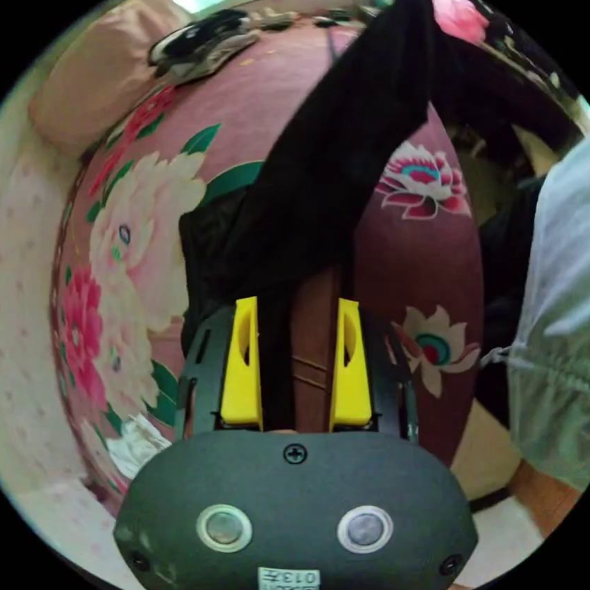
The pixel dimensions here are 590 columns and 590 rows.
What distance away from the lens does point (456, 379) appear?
197 mm

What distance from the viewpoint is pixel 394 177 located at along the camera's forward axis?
23.7 centimetres

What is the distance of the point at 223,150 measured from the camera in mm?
318

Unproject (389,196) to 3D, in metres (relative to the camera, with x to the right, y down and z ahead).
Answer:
(0.131, -0.138, 0.237)

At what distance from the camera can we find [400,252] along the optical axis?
229 millimetres

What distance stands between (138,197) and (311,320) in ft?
1.82

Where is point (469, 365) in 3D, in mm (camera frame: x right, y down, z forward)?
(241, 95, 194)

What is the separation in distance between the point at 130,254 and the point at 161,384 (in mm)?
317

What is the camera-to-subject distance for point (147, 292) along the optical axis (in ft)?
1.12

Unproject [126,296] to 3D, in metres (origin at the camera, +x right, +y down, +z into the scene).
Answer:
(-0.401, -0.002, 0.368)

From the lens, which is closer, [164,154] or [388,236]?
[388,236]

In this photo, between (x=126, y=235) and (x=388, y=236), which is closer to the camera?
(x=388, y=236)

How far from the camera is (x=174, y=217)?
0.33m

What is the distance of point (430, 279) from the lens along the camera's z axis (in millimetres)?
218

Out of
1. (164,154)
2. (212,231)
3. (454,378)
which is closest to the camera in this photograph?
(454,378)

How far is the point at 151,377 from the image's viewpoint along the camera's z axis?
0.33m

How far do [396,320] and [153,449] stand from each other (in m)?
0.58

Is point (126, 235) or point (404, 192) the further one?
point (126, 235)

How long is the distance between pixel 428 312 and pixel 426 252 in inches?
3.09

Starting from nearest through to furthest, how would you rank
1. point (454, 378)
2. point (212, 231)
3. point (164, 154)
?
point (454, 378), point (212, 231), point (164, 154)

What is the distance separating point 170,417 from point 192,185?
18.72 inches

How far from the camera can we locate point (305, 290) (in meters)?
0.24

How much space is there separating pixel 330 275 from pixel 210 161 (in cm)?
33.7
